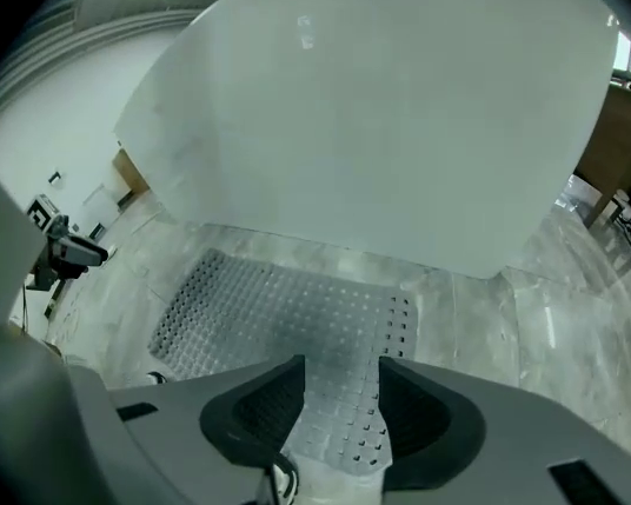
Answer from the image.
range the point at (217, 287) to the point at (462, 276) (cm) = 65
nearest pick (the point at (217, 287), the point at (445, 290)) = point at (445, 290)
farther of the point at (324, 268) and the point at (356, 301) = point at (324, 268)
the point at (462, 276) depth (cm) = 34
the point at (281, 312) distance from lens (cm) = 39
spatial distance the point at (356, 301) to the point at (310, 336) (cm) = 12
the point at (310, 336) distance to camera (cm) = 34
